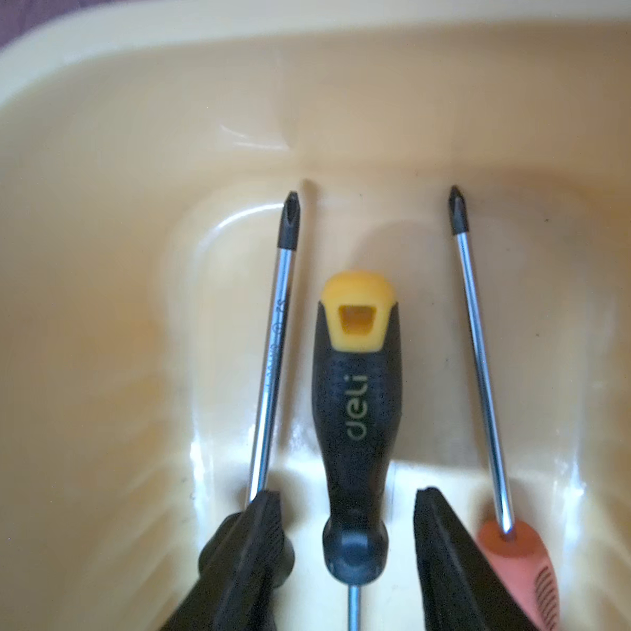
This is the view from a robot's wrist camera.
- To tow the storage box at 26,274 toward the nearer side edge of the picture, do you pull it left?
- yes
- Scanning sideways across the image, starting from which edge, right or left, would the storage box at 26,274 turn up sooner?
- left
